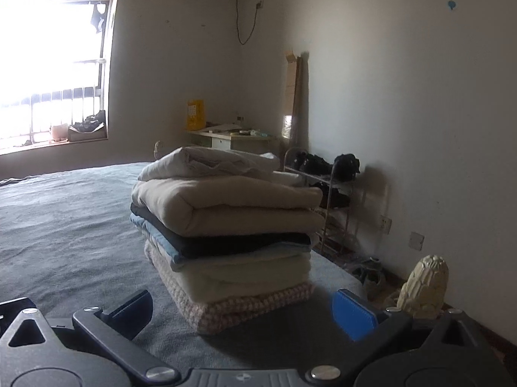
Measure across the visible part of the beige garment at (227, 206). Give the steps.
Physical span: about 7.3 cm
Edge pixels: (226, 176), (228, 234)
Apparent span = sqrt((228 - 226)^2 + (234 - 176)^2) = 58 px
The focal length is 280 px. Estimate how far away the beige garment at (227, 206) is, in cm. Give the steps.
Distance = focal length * physical span / apparent span = 280 * 7.3 / 58 = 35.2 cm
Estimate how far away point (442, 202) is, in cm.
112.5
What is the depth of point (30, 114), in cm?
211.5
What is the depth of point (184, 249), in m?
0.32
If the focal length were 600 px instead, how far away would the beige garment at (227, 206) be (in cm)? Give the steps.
Distance = focal length * physical span / apparent span = 600 * 7.3 / 58 = 75.5 cm
